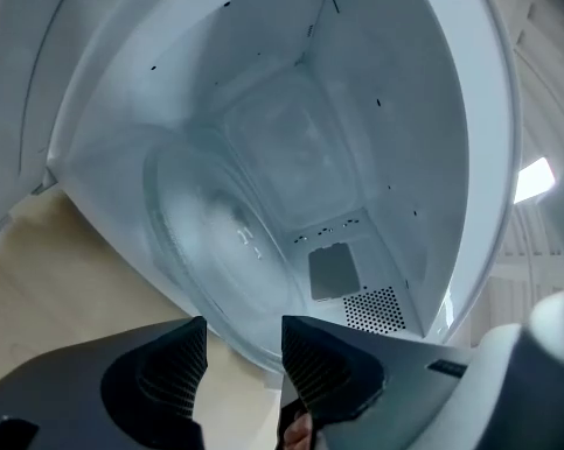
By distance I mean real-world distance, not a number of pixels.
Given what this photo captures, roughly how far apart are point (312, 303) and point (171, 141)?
279 millimetres

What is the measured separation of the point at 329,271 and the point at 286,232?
130mm

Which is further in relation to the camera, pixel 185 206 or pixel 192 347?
pixel 185 206

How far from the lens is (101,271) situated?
9.4 cm

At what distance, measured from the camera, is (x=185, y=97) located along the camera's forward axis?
0.500 feet

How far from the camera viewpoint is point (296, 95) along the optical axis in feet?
0.817

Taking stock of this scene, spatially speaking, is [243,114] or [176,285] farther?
[243,114]

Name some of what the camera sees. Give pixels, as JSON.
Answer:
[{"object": "clear glass turntable plate", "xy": [213, 226]}]

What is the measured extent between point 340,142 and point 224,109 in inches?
7.91

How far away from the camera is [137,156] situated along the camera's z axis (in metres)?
0.115

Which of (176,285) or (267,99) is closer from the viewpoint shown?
(176,285)

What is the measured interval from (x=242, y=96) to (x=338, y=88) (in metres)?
0.142

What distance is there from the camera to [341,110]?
22.8 centimetres

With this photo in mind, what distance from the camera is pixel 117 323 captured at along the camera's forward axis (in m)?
0.092

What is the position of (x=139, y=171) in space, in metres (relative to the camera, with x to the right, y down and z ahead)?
(-0.117, -0.047, 0.115)

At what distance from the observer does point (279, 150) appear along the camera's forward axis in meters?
0.306

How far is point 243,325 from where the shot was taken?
175mm

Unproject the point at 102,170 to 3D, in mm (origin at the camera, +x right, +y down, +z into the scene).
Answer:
(-123, -41, 82)
